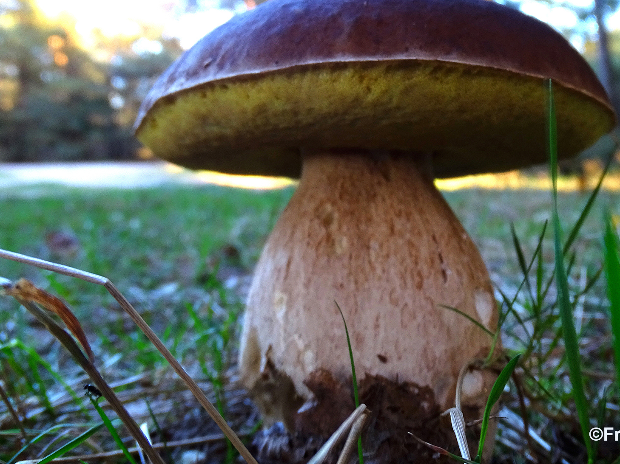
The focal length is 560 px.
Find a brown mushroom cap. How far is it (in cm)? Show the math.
Position in the image: (371, 85)
Endpoints: (146, 99), (594, 79)
Size in the image = sqrt((594 - 146)^2 + (99 - 79)^2) = 448 px
Real size ≈ 12.8 cm
Distance = focal length * real size / size in the image = 560 * 12.8 / 448 = 16.0 cm
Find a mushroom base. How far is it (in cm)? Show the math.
Position in the image: (379, 299)
Endpoints: (371, 153), (374, 462)
Size in the image = sqrt((374 - 371)^2 + (462 - 153)^2) = 309 px
Real size ≈ 10.3 cm
Distance = focal length * real size / size in the image = 560 * 10.3 / 309 = 18.7 cm
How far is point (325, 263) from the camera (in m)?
0.188
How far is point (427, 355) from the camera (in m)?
0.174
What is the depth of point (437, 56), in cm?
14.1
